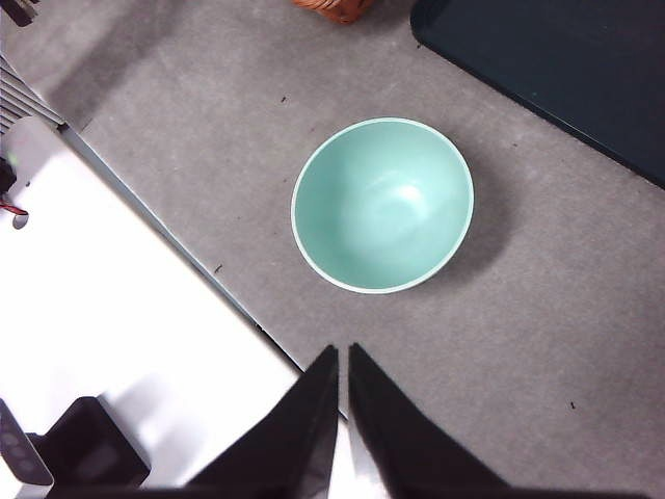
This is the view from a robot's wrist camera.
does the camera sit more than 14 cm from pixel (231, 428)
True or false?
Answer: True
